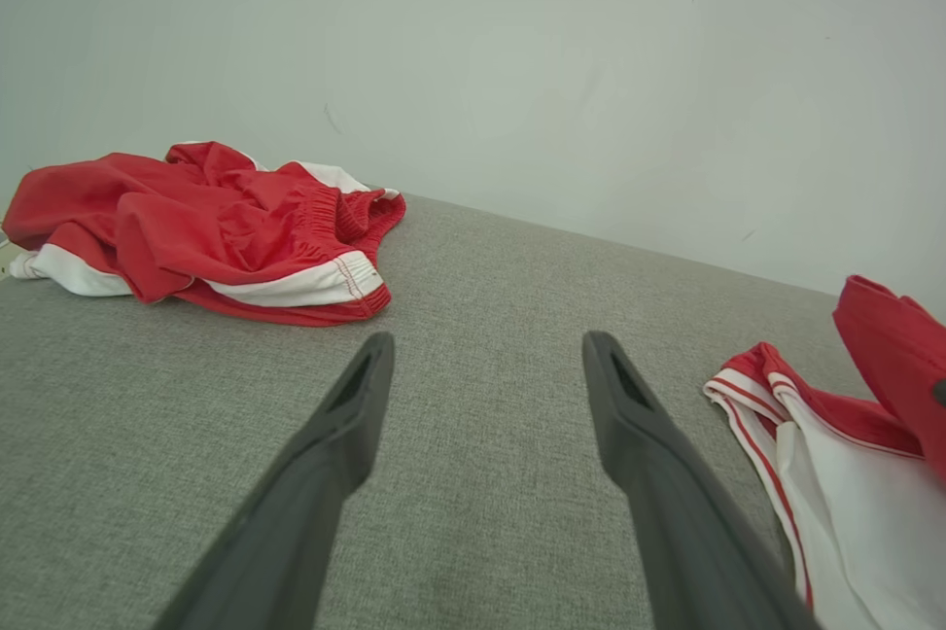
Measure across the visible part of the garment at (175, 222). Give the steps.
Real size: about 22.2 cm
Edge pixels: (12, 199), (376, 251)
Size in the image = sqrt((376 - 12)^2 + (251 - 199)^2) = 368 px
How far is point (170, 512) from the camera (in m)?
0.165
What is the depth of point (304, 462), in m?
0.072
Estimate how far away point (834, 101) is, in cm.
52.6
